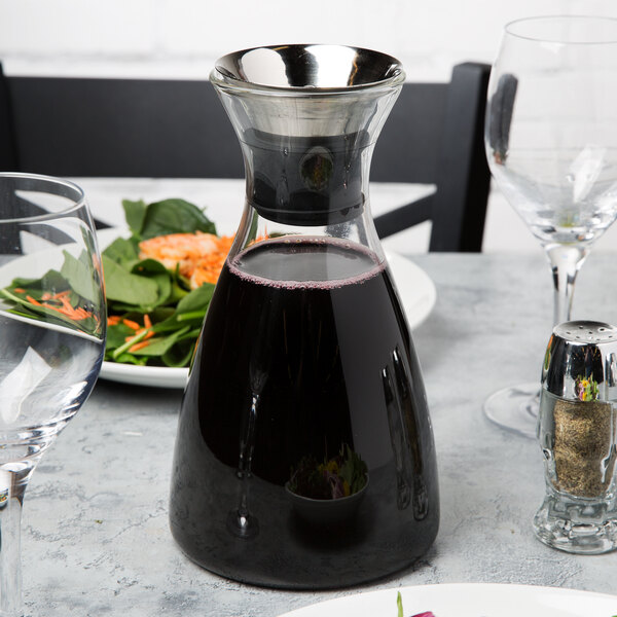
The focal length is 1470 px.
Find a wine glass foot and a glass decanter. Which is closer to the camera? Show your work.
Wine glass foot: pixel (515, 408), depth: about 83.9 cm
Glass decanter: pixel (305, 346), depth: about 65.6 cm
Compare the depths: 65.6 < 83.9
Closer: glass decanter
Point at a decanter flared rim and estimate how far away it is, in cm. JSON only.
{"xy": [306, 69], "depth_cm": 69.0}
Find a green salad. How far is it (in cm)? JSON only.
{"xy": [154, 287], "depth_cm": 91.2}
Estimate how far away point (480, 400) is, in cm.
85.7
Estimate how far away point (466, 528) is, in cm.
72.9
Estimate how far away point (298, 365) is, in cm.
65.5
